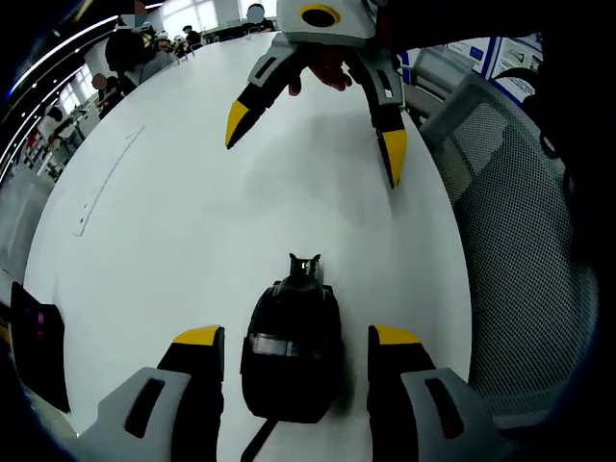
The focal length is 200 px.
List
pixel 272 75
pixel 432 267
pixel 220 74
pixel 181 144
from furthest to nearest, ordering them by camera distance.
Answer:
pixel 220 74, pixel 181 144, pixel 432 267, pixel 272 75

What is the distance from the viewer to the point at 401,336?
0.087 metres

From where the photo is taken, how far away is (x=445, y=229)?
0.186m

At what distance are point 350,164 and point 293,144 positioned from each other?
0.079 metres

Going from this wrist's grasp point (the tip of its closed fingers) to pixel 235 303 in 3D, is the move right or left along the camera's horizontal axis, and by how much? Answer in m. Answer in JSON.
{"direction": "left", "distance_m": 0.062}

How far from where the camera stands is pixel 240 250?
18.1cm

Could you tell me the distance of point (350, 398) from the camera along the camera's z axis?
0.396ft

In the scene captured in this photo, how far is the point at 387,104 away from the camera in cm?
12.8

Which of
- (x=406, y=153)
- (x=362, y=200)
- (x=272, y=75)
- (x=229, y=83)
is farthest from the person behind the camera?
(x=229, y=83)

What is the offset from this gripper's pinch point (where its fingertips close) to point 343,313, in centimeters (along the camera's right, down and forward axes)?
(2.8, 0.5, 3.9)

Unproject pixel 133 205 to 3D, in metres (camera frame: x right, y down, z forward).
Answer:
(-0.244, -0.042, 0.214)

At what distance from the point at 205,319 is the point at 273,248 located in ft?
0.293

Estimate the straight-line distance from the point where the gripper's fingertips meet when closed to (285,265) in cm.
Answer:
7.0

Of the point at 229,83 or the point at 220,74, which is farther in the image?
the point at 220,74

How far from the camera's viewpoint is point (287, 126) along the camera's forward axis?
0.873 ft

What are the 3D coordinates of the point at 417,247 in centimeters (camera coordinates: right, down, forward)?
(11.1, 1.3, 17.8)

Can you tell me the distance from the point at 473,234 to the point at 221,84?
600 mm

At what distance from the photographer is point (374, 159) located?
0.232 metres

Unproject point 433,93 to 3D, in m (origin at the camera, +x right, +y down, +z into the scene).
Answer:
(1.011, -1.103, 1.062)

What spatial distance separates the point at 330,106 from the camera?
0.295 metres

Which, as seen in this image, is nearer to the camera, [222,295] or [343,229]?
[222,295]

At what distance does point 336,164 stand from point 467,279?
0.198m

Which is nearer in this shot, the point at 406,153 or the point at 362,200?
the point at 362,200

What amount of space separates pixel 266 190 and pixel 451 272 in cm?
21.4

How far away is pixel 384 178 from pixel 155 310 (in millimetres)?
286

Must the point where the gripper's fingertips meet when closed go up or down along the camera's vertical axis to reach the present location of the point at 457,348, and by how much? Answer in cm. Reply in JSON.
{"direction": "down", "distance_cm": 5.1}

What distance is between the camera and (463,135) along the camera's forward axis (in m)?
0.201
